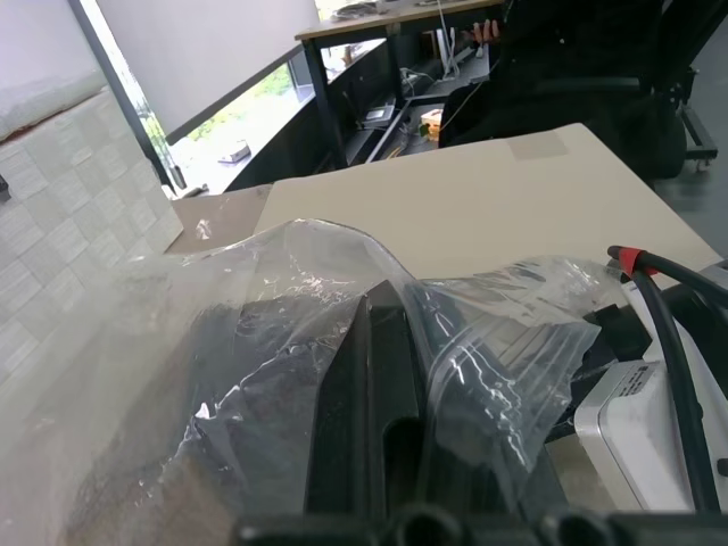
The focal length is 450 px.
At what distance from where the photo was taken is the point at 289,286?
0.132 meters

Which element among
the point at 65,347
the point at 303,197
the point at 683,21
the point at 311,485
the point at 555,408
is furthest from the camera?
the point at 683,21

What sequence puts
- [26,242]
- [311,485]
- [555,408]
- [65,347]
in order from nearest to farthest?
[311,485]
[555,408]
[65,347]
[26,242]

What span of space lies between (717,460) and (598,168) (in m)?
0.376

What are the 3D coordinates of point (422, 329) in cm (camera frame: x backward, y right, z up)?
(-8.2, 1.1, -1.0)

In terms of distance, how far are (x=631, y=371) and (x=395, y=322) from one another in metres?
0.090

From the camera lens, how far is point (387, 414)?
2.38 inches

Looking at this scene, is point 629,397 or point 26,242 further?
point 26,242

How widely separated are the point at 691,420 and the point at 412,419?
0.294 ft

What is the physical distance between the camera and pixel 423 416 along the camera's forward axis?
0.211 feet

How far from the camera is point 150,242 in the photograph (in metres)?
0.404

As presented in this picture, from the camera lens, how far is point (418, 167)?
501 millimetres

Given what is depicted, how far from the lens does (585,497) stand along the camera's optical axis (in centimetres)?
19.2

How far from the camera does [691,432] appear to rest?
0.108 metres

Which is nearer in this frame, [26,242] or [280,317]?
[280,317]

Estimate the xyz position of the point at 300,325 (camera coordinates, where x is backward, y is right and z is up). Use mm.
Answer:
(-120, -16, -13)

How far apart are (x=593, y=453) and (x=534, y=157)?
41.1cm

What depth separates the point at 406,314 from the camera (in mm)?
77

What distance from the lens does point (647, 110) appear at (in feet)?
3.395

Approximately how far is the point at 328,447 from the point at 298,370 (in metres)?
0.056

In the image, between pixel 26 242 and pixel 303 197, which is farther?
pixel 303 197

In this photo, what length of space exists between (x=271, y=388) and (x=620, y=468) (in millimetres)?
91

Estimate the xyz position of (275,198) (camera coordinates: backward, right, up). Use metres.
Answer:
(-0.514, -0.099, 0.089)
